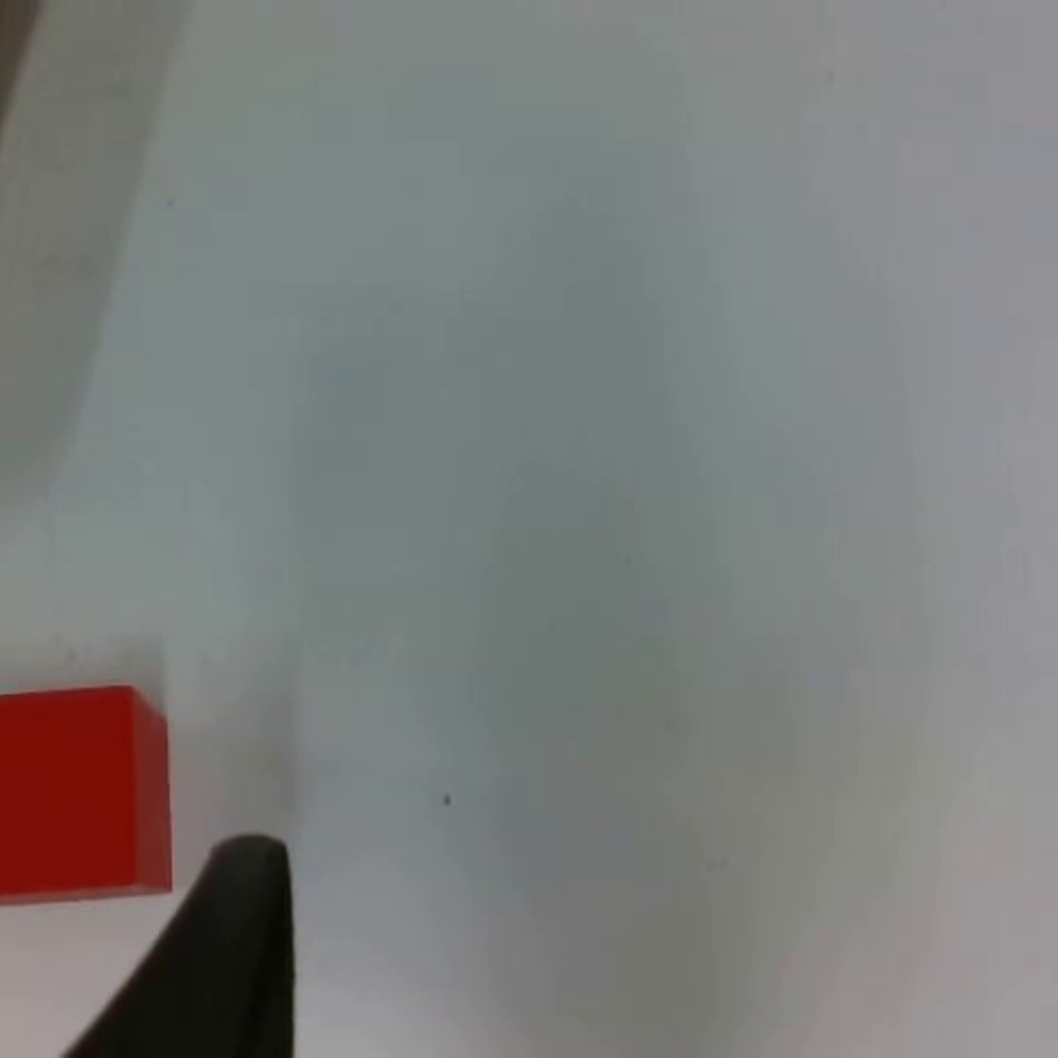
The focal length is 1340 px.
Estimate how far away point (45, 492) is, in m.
0.396
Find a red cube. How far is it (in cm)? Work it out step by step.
Pixel: (51, 799)
Opposite edges: (45, 692), (51, 897)
Span in pixels = sqrt((51 - 45)^2 + (897 - 692)^2) = 205 px
Actual span ≈ 4.8 cm
Depth = focal length * actual span / span in pixels = 1340 * 4.8 / 205 = 31.4 cm
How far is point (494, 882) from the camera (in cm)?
35.7
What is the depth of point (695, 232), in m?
0.411
